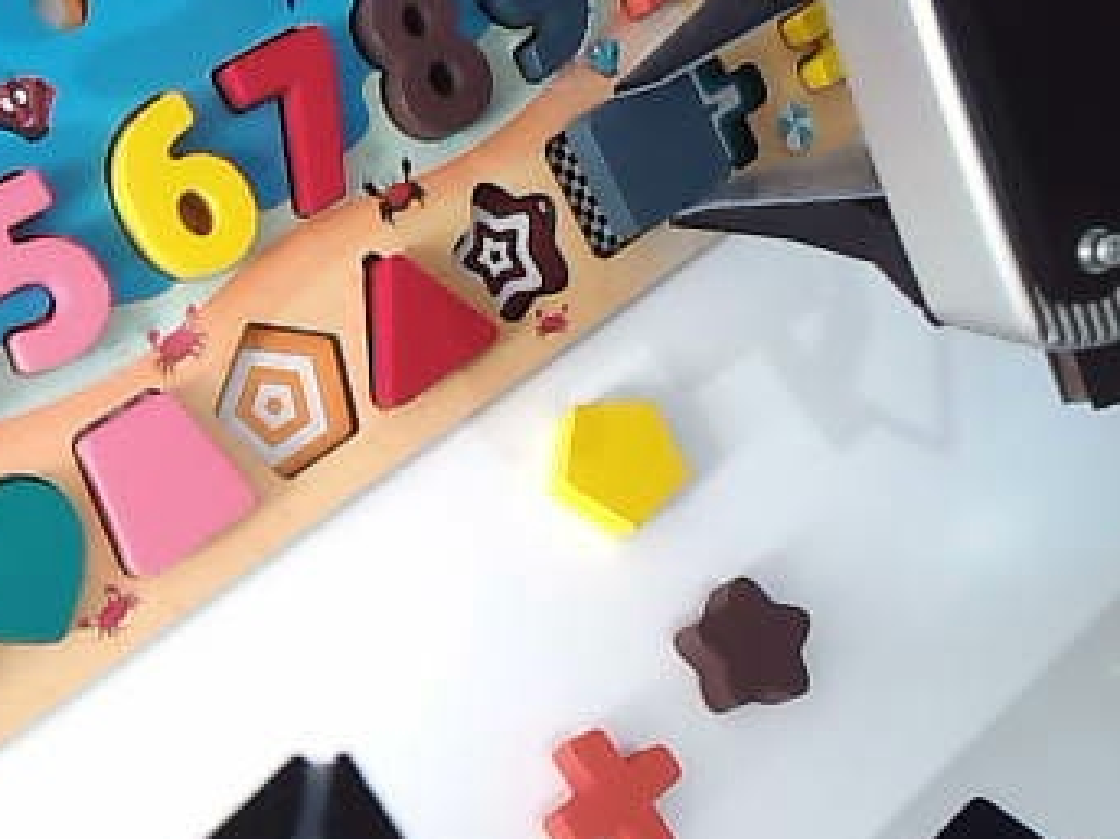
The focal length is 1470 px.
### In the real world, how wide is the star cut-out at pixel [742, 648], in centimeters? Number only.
3.3

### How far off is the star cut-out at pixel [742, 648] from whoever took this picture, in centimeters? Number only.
37.2

